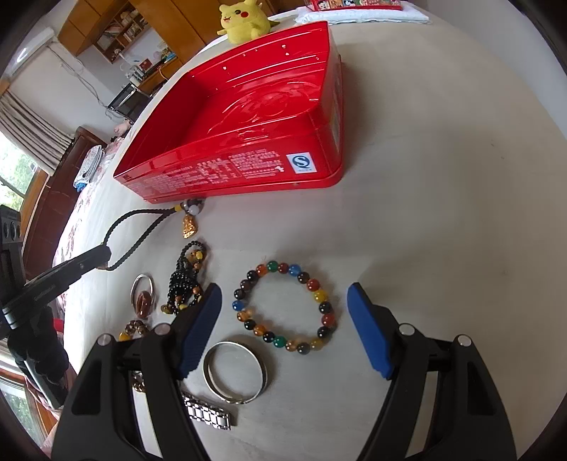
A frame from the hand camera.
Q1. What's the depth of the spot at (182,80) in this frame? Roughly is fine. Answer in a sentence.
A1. The spot at (182,80) is at a depth of 27 cm.

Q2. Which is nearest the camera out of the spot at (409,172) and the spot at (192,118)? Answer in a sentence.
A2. When the spot at (409,172) and the spot at (192,118) are compared by distance to the camera, the closer is the spot at (409,172).

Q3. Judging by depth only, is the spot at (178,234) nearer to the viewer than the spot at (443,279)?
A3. No

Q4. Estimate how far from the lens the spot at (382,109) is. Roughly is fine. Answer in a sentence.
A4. Relative to the camera, the spot at (382,109) sits at a depth of 17 cm.

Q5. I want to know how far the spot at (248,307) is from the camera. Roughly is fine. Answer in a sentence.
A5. The image puts the spot at (248,307) at a depth of 14 cm.

